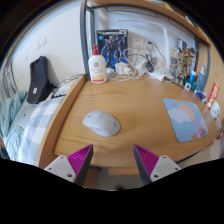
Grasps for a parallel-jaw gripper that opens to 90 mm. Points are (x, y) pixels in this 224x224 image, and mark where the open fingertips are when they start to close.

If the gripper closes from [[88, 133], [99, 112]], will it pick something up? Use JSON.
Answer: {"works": true}

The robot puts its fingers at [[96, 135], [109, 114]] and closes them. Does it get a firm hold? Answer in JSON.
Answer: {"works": true}

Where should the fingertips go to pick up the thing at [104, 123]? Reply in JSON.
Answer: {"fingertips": [[103, 139], [115, 116]]}

